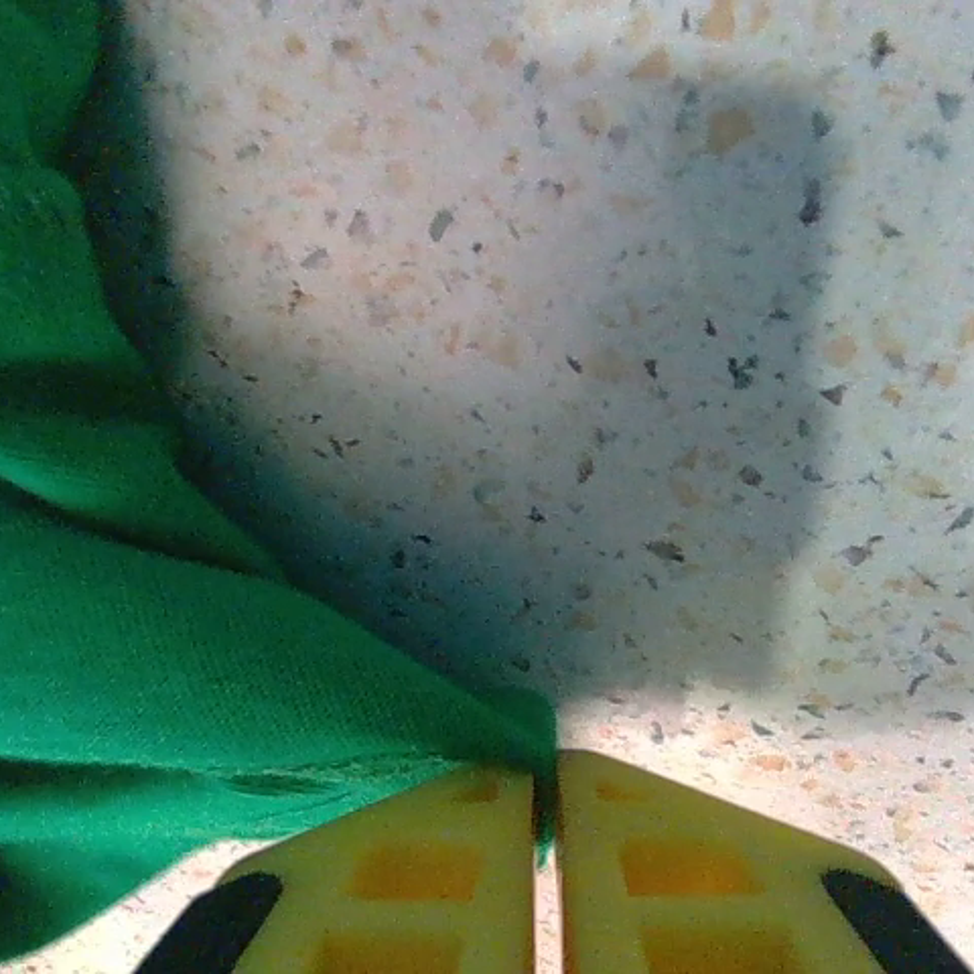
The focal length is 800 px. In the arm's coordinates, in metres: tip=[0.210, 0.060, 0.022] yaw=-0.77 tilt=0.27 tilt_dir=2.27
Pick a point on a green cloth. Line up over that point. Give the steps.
Green cloth: at (114, 690)
Spot straight below the gripper: (576, 708)
Error right in the picture: about -0.041 m
Error up in the picture: about 0.018 m
Picture right, in the arm's axes = (cos(yaw), sin(yaw)) = (cos(-0.77), sin(-0.77)) = (0.718, -0.696)
Picture up, in the arm's axes = (-sin(yaw), cos(yaw)) = (0.696, 0.718)
Move = error right * picture right + error up * picture up = -0.041 * (0.718, -0.696) + 0.018 * (0.696, 0.718) = (-0.017, 0.041) m
New position = tip + move = (0.210, 0.060) + (-0.017, 0.041) = (0.193, 0.101) m
Distance to move = sqrt((-0.017)^2 + 0.041^2) = 0.044 m
Lined up before the move (within 0.02 m)? 0.044 >= 0.02, so no
